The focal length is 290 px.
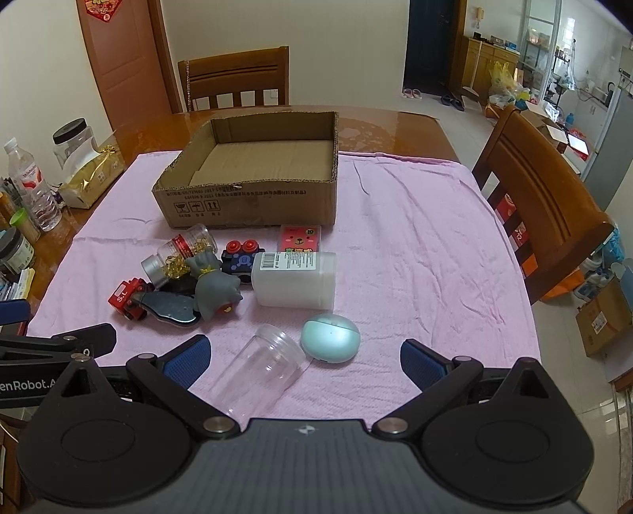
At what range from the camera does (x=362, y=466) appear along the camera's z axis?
0.044 metres

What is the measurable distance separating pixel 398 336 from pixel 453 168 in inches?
14.75

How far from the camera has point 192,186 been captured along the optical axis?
35.0 centimetres

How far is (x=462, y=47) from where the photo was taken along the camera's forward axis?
2.397 m

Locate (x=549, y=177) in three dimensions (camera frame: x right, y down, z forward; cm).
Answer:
(42.8, -16.6, 37.0)

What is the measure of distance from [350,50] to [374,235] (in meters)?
1.954

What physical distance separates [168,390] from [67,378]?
3.5cm

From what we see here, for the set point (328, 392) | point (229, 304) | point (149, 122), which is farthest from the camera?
point (149, 122)

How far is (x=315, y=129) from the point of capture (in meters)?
0.519

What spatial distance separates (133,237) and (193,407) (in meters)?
0.437

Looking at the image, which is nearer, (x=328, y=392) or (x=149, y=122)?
(x=328, y=392)

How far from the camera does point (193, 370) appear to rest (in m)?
0.113

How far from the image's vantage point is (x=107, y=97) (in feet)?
4.132

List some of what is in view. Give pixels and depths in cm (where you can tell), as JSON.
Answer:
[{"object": "red toy train", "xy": [127, 299], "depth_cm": 30.7}, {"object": "pink towel", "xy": [415, 257], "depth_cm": 36.3}, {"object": "white bottle", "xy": [295, 279], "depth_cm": 28.5}, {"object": "pink card box", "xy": [301, 237], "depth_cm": 38.2}, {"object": "clear jar", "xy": [261, 368]}, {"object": "gold-filled jar", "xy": [178, 253], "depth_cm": 32.0}]

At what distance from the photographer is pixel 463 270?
1.131ft

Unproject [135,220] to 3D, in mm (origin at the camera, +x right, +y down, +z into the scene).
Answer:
(-293, -86, 433)

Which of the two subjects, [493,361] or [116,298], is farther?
[116,298]

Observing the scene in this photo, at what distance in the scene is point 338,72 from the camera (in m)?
1.780
